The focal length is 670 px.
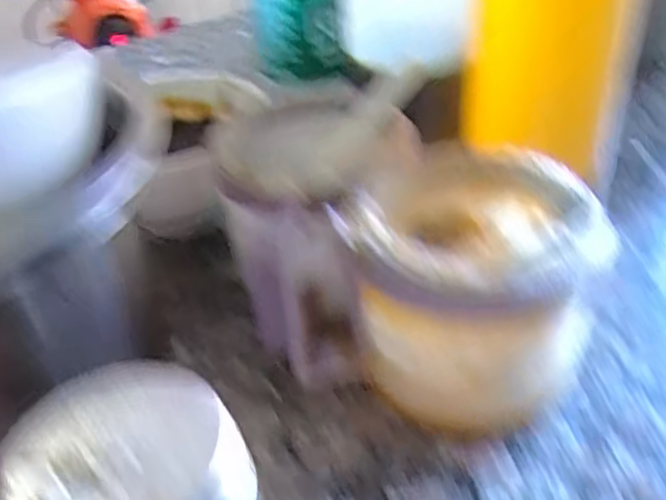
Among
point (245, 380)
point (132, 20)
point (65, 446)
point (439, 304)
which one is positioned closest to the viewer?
point (65, 446)

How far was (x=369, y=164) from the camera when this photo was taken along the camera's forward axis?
276 mm

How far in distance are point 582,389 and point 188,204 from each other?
202 millimetres

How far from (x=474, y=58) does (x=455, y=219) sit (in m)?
0.078

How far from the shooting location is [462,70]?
1.008ft

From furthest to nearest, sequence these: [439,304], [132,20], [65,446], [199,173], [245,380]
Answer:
[132,20] > [199,173] > [245,380] > [439,304] > [65,446]

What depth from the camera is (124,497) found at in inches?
5.57

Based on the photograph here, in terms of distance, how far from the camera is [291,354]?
264 mm

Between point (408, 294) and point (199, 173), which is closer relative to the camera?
point (408, 294)

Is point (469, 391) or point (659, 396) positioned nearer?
point (469, 391)

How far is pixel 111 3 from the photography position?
0.829m

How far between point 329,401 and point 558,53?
0.185 metres

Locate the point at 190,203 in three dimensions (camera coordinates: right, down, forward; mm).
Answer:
(-72, -23, 336)

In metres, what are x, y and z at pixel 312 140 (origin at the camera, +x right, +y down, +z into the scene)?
(-0.009, -0.051, 0.308)

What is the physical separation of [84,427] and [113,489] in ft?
0.054

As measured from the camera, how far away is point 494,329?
214mm

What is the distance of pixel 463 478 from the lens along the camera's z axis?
234 mm

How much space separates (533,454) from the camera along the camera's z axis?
23.9 cm

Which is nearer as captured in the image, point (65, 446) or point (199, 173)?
point (65, 446)

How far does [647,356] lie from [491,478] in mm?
93

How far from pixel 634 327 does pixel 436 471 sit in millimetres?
114

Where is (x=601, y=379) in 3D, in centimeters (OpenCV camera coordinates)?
(10.7, 5.2, 26.6)

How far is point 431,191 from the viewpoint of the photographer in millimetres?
274
